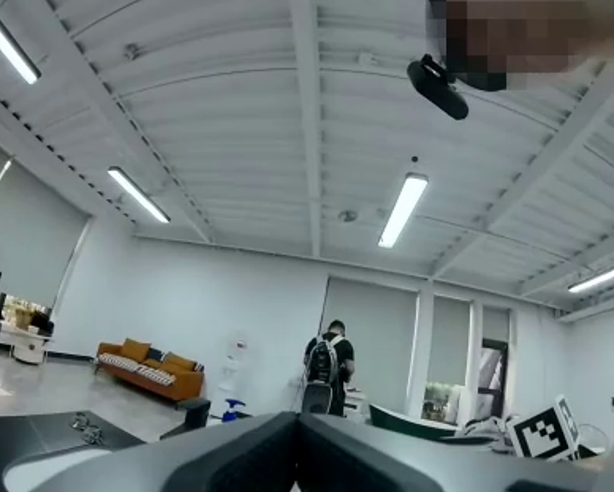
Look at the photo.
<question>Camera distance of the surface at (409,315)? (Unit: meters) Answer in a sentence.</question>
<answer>From where the picture was taken, the surface at (409,315) is about 3.561 m away.</answer>
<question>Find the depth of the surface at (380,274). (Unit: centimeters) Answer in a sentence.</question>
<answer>From the lens, the surface at (380,274) is about 385.1 cm away.</answer>
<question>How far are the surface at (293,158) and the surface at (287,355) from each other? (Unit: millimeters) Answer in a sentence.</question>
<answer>Between the surface at (293,158) and the surface at (287,355), the distance is 2616 mm.</answer>
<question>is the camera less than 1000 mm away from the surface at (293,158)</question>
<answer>nope</answer>
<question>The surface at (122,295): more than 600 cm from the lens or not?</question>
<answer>nope</answer>
